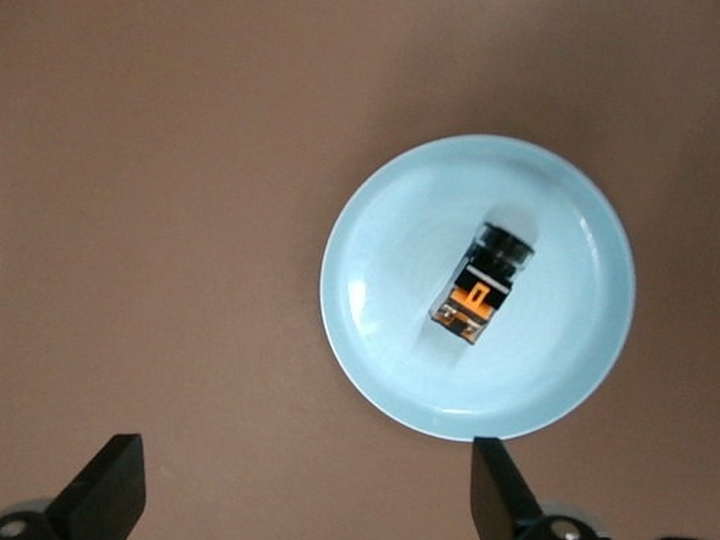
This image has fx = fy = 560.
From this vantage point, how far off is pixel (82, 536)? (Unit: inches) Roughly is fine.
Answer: 5 in
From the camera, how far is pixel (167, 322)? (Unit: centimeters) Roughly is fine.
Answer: 37 cm
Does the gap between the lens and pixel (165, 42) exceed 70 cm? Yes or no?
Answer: no
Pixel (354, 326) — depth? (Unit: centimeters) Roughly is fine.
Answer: 36 cm
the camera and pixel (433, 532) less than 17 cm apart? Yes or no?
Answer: no
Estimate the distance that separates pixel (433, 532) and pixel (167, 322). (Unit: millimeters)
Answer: 227 mm
